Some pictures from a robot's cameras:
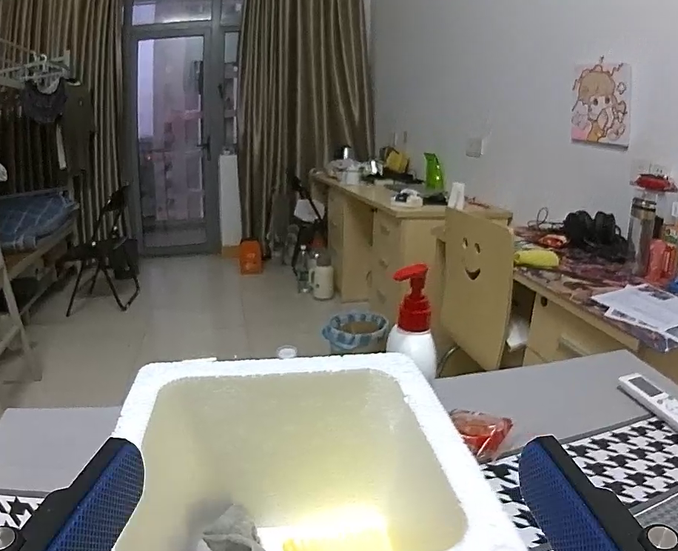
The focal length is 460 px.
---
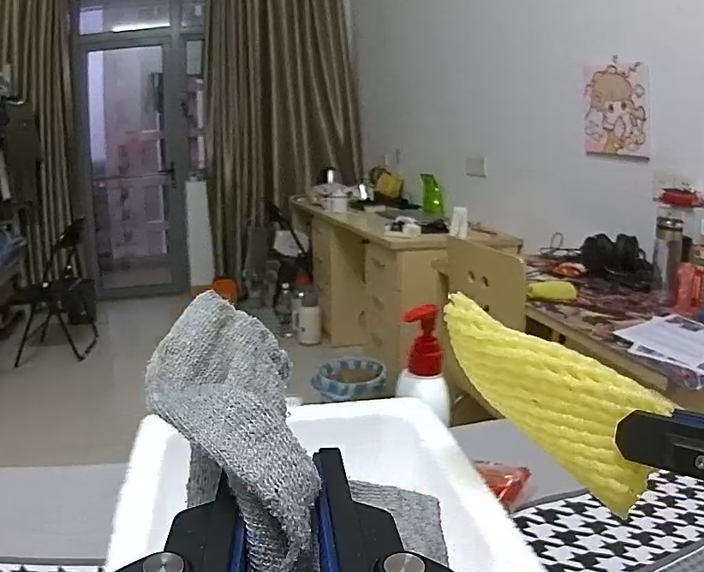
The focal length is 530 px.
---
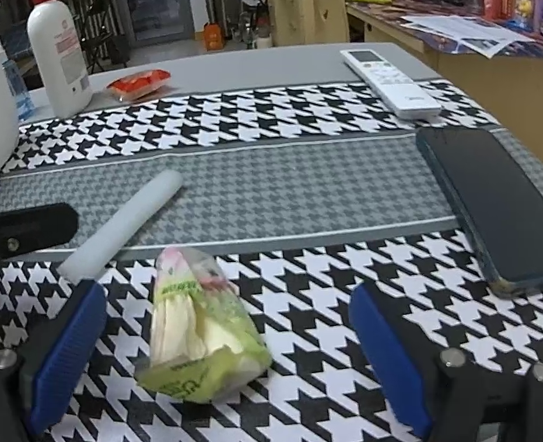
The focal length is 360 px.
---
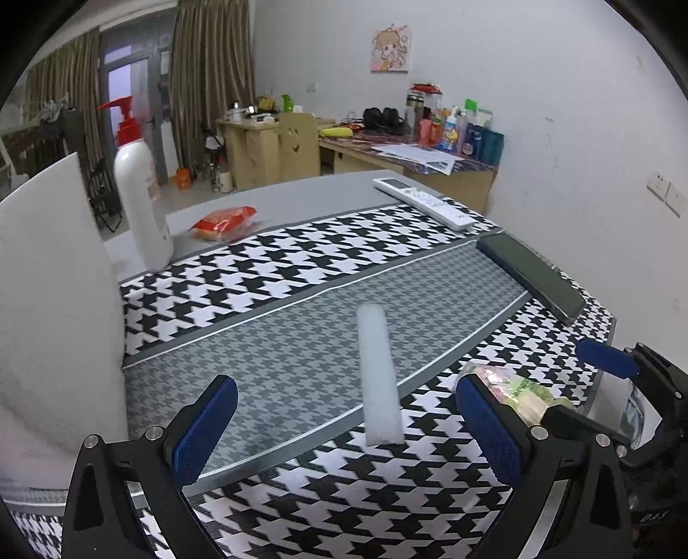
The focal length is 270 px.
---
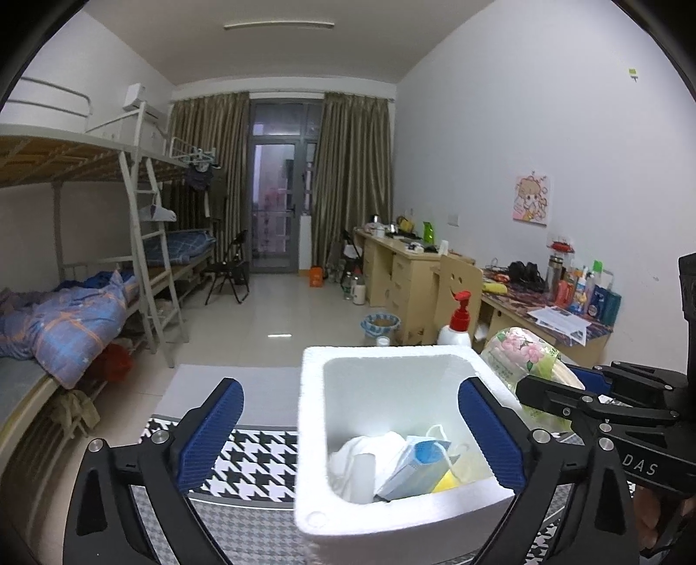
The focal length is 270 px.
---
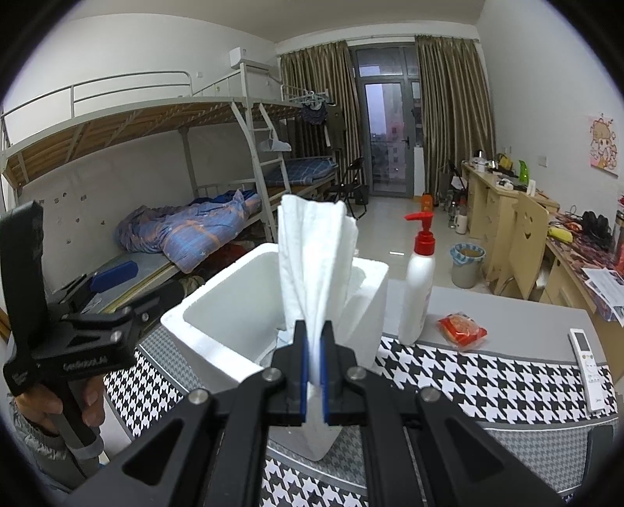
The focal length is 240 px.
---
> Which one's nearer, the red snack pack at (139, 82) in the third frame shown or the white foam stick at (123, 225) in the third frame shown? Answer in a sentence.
Out of the red snack pack at (139, 82) in the third frame shown and the white foam stick at (123, 225) in the third frame shown, closest to the camera is the white foam stick.
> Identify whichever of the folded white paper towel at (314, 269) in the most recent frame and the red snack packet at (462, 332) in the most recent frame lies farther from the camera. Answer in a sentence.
Measured from the camera, the farther of the folded white paper towel at (314, 269) in the most recent frame and the red snack packet at (462, 332) in the most recent frame is the red snack packet.
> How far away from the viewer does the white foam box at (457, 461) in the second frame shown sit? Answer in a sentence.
By my estimate, the white foam box at (457, 461) in the second frame shown is 0.25 m from the camera.
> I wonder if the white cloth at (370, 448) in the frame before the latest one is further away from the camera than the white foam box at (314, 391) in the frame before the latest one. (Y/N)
Y
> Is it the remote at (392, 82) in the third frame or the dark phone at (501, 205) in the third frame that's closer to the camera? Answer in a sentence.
Looking at the remote at (392, 82) in the third frame and the dark phone at (501, 205) in the third frame, the camera sits closer to the dark phone.
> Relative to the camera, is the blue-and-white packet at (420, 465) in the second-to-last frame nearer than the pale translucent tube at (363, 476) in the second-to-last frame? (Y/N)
Y
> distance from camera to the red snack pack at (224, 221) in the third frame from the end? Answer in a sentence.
The distance between the lens and the red snack pack at (224, 221) in the third frame from the end is 0.27 m.
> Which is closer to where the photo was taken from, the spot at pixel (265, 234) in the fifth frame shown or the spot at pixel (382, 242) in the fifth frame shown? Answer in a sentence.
Of the spot at pixel (382, 242) in the fifth frame shown and the spot at pixel (265, 234) in the fifth frame shown, the one nearer the lens is the spot at pixel (382, 242) in the fifth frame shown.
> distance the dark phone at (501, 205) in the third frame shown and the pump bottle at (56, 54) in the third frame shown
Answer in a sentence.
The distance from the dark phone at (501, 205) in the third frame shown to the pump bottle at (56, 54) in the third frame shown is 0.43 m.
